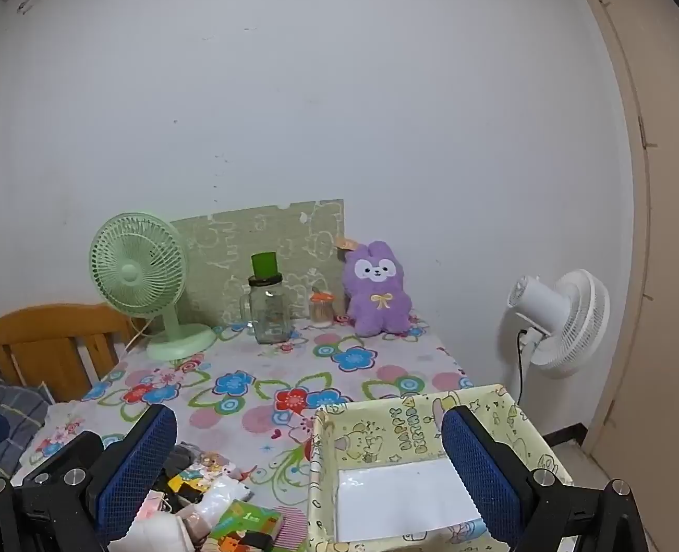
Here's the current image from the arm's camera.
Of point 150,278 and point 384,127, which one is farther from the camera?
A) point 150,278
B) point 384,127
B) point 384,127
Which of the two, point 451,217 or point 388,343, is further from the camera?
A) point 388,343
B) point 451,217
B) point 451,217
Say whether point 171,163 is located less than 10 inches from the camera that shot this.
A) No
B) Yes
A) No
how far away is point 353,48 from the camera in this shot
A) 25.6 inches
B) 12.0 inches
A) 25.6 inches
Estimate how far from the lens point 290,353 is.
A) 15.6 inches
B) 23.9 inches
B) 23.9 inches
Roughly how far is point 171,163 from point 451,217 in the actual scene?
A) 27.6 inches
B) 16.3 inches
A) 27.6 inches
